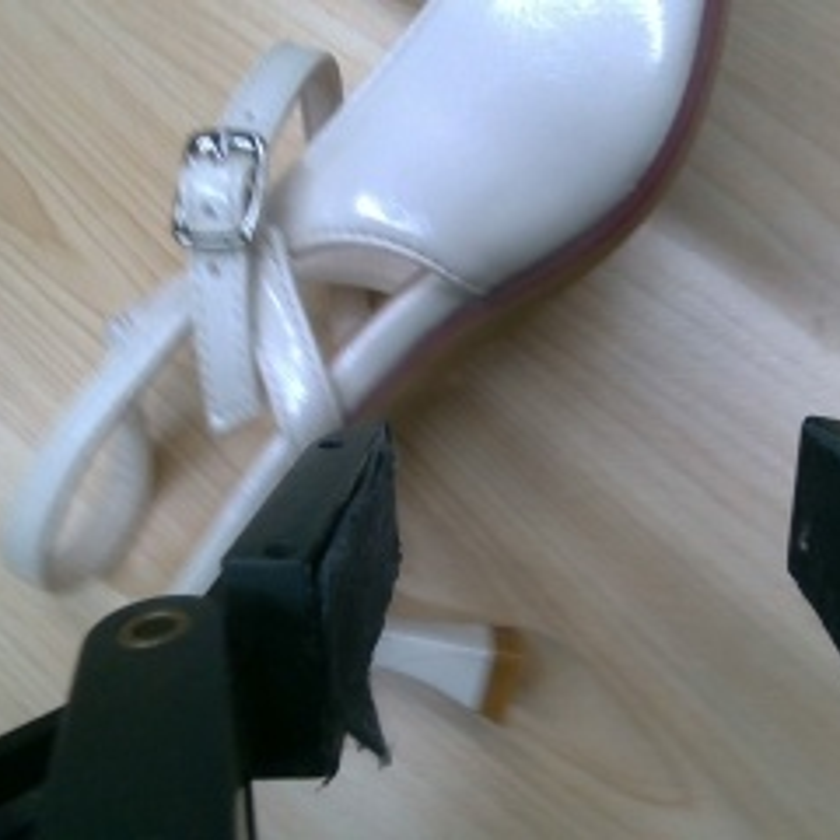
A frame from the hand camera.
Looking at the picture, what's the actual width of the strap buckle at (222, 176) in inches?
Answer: 0.5 inches
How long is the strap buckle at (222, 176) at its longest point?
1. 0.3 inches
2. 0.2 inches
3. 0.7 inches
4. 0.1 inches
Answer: 3
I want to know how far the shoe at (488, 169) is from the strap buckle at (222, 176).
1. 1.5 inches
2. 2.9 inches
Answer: 1
